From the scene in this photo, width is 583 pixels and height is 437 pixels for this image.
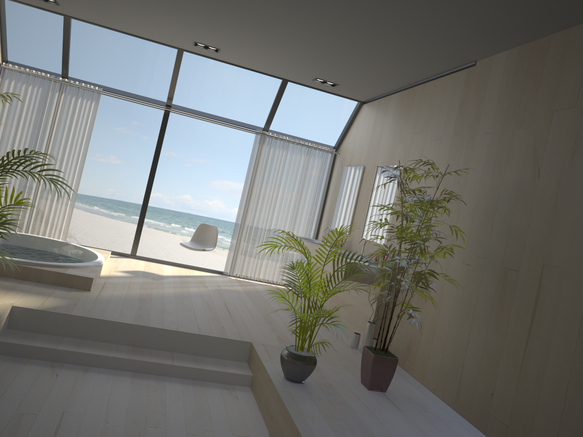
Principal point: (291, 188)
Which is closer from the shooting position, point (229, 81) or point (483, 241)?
point (483, 241)

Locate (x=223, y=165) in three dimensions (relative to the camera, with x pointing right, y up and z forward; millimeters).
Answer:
(-2322, 765, 17202)

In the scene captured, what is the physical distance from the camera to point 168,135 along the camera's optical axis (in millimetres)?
16826

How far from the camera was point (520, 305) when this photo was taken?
128 inches

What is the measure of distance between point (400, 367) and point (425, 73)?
281cm

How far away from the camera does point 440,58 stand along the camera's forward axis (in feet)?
14.8

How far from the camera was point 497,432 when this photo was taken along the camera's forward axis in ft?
10.4

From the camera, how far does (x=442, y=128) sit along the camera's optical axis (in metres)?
4.68

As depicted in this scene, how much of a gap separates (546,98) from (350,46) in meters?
1.89

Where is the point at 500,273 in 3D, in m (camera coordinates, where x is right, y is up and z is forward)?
(1.45, -0.59, 3.49)

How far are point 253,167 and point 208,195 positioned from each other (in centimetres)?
1037

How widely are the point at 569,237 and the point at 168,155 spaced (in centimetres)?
1505

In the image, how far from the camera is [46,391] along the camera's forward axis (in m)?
3.08

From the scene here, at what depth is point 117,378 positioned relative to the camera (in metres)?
3.50

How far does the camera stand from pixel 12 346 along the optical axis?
3.46 m

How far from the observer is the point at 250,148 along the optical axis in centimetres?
1731

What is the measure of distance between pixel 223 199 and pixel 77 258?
37.3 ft

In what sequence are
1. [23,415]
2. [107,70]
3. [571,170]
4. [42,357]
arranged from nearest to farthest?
[23,415], [571,170], [42,357], [107,70]

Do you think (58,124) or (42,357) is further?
(58,124)

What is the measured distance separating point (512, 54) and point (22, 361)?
13.8ft

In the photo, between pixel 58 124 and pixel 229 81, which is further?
pixel 229 81

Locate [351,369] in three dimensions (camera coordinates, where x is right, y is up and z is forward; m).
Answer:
(0.48, -1.46, 4.06)

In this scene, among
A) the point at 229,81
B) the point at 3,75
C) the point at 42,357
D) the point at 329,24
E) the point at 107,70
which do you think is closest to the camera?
the point at 42,357
